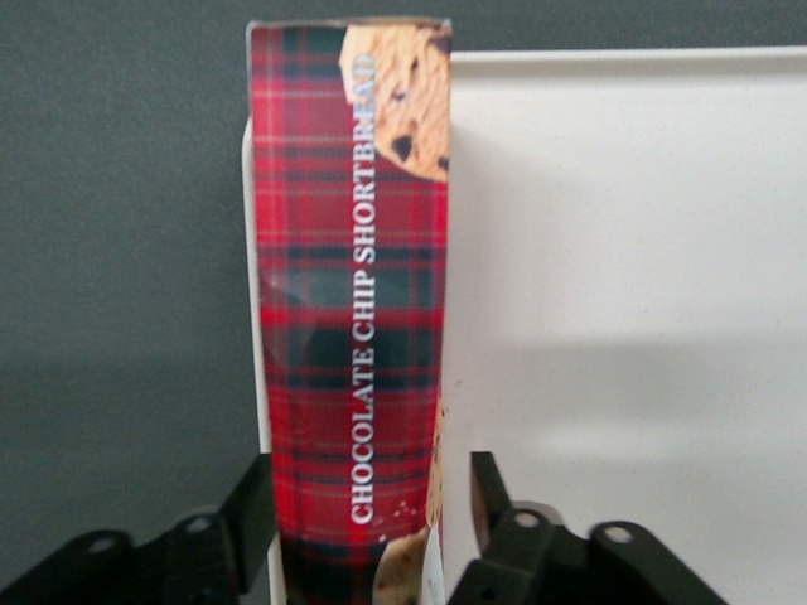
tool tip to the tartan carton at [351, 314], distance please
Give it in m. Roughly 0.078 metres.
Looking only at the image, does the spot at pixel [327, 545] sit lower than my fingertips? Yes.
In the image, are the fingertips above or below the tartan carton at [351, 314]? Below.
